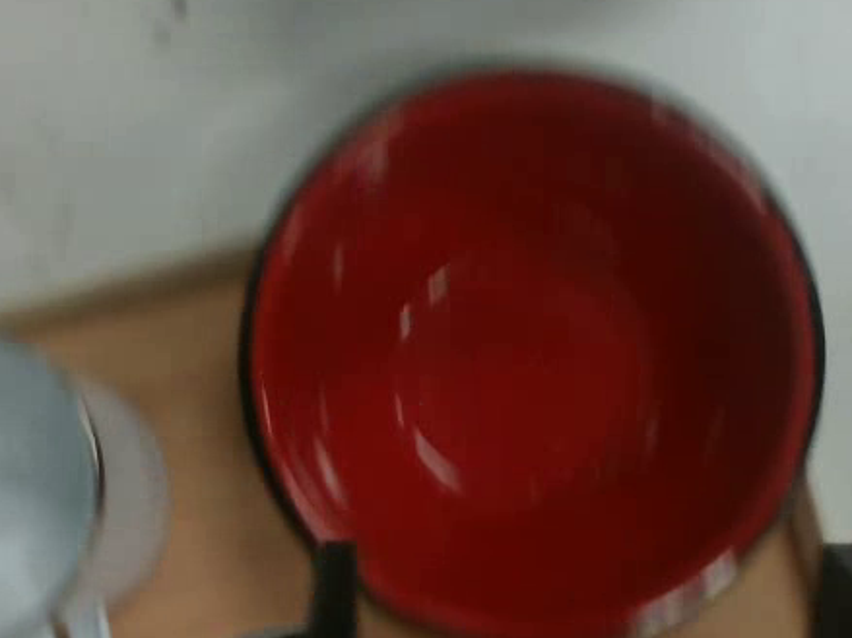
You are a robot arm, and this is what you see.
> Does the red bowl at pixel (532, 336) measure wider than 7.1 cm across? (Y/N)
Y.
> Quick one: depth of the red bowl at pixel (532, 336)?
It's about 37 cm away.
